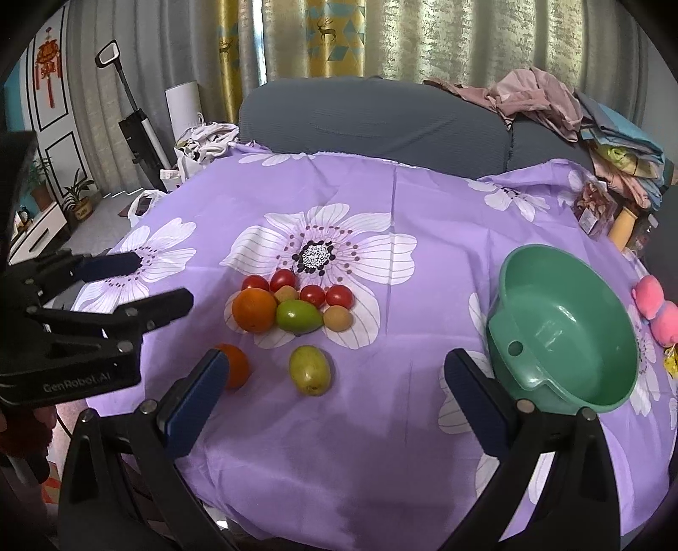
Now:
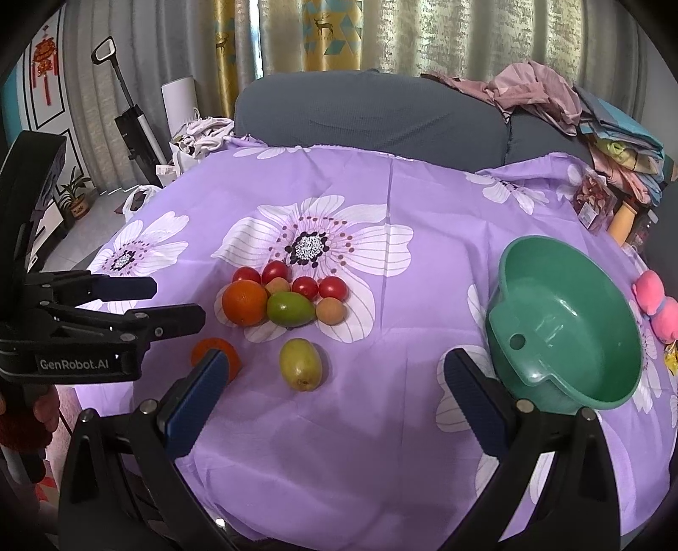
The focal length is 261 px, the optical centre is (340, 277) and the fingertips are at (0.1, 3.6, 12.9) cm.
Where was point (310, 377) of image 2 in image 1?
[319, 383]
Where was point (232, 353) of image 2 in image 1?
[242, 358]
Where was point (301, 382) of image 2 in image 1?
[311, 387]
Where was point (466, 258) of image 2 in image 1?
[468, 266]
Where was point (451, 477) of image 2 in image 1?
[452, 477]
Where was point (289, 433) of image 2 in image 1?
[298, 435]
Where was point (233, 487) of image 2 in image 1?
[243, 487]
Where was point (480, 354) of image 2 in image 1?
[481, 359]
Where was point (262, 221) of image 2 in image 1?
[269, 229]
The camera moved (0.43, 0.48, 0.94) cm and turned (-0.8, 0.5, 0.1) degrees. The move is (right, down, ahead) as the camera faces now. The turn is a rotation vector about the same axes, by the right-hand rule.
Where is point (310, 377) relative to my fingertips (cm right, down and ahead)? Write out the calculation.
In image 1: (319, 383)
Lens distortion: small
With the camera's turn undone = (319, 383) rotated by (0.8, -0.5, -0.1) degrees = (317, 379)
Shift in x = 317 - 310 = 7 px, too small to triangulate
Depth ≈ 18.6 cm
Right of the camera ≈ -2.2 cm
Down from the camera ≈ 7.6 cm
From the fingertips = (right, down, depth) - fingertips = (-2.2, 7.6, 18.6) - (0.1, 3.6, 12.9) = (-2.3, 4.0, 5.7) cm
If I closed now, would that point be between the fingertips? no
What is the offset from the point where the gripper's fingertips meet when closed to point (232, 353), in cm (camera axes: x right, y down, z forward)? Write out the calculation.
In image 1: (242, 358)
Lens distortion: small
With the camera's turn undone = (242, 358) rotated by (0.8, -0.5, -0.1) degrees = (240, 354)
Shift in x = 240 - 232 = 8 px, too small to triangulate
Depth ≈ 20.1 cm
Right of the camera ≈ -9.1 cm
Down from the camera ≈ 6.4 cm
From the fingertips = (right, down, depth) - fingertips = (-9.1, 6.4, 20.1) - (0.1, 3.6, 12.9) = (-9.2, 2.8, 7.2) cm
If I closed now, would that point be between the fingertips? no
